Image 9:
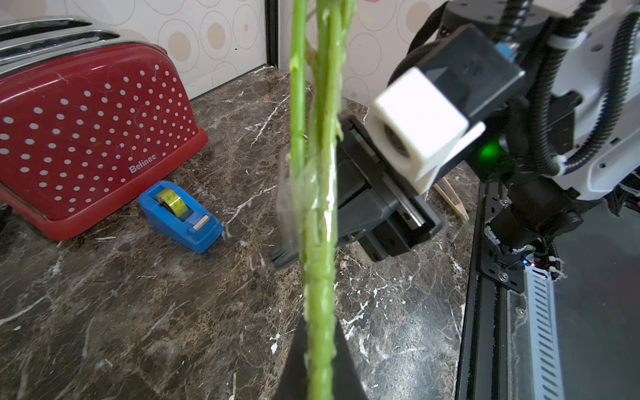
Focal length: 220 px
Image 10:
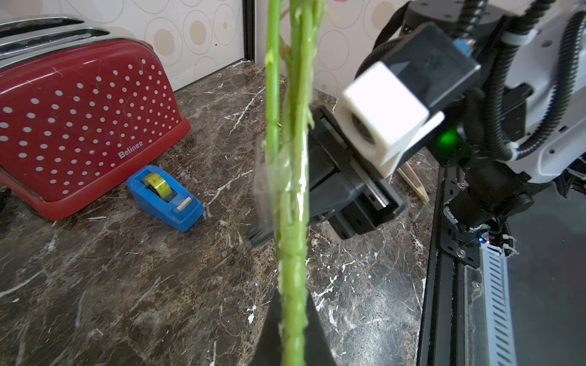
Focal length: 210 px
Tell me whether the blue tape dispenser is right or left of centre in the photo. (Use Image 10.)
left

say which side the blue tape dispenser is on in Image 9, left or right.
left

